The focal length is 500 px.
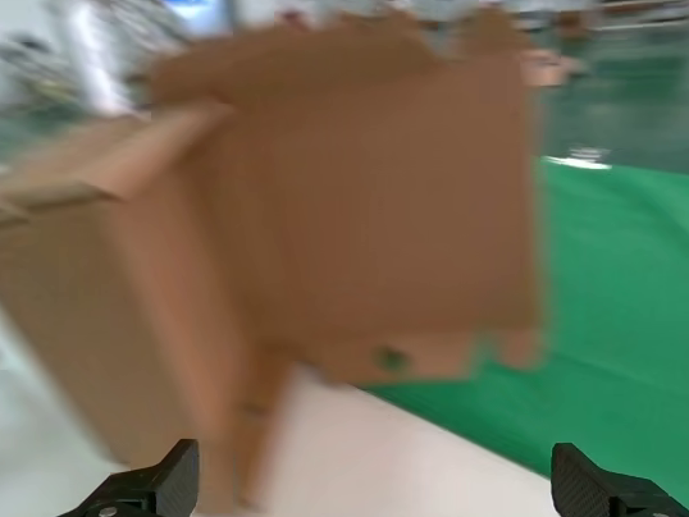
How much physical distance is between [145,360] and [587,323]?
1.286 ft

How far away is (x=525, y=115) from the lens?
313mm

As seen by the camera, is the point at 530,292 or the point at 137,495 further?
the point at 530,292

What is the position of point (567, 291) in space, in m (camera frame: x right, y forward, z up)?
(0.237, 0.525, -0.035)

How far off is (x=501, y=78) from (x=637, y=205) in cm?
47.0

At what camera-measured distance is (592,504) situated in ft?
0.400

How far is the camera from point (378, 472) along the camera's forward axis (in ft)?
1.180

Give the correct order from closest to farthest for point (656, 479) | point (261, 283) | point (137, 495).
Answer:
point (137, 495) → point (656, 479) → point (261, 283)

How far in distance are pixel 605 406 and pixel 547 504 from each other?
10.8cm

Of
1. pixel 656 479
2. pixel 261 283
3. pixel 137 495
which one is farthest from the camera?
pixel 261 283

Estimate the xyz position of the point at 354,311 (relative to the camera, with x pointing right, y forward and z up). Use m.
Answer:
(0.008, 0.423, -0.044)

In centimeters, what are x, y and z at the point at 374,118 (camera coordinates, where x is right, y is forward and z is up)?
(2.0, 33.3, 9.4)

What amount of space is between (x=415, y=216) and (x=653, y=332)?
0.270m

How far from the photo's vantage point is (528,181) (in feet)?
1.099

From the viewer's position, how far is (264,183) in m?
0.374

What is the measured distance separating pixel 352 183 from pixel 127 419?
0.741 ft

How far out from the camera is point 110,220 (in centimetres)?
26.4

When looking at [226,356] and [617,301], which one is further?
[617,301]

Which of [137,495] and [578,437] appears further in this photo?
[578,437]

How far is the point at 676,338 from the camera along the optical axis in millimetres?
443

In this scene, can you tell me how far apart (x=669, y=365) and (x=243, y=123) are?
0.399 meters

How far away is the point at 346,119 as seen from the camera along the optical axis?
33.8cm

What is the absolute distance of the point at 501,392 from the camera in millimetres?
414
